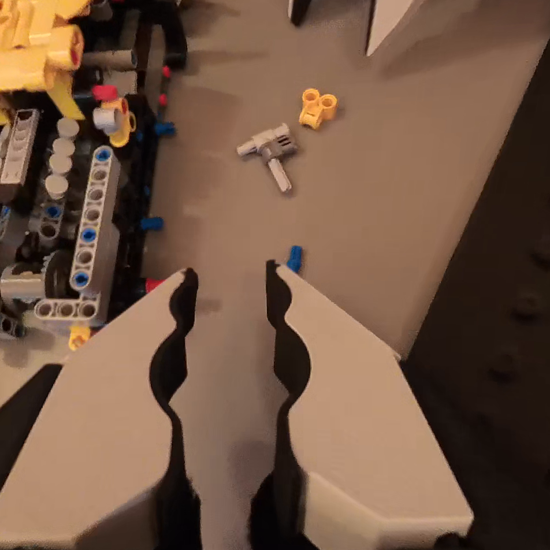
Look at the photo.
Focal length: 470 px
Tell me: the spot at pixel (x=501, y=274) or the spot at pixel (x=292, y=207), which is nearer the camera? -> The spot at pixel (x=501, y=274)
distance from camera to the spot at pixel (x=195, y=103)? In cm, please. -> 22.7 cm
Which is further off, the spot at pixel (x=151, y=278) or the spot at pixel (x=190, y=192)? -> The spot at pixel (x=190, y=192)
What distance separates the spot at pixel (x=439, y=298) from the camera? In cm, please. -> 17.4 cm
Can you tell if the spot at pixel (x=398, y=270) is more than 27 cm away from the camera? -> No
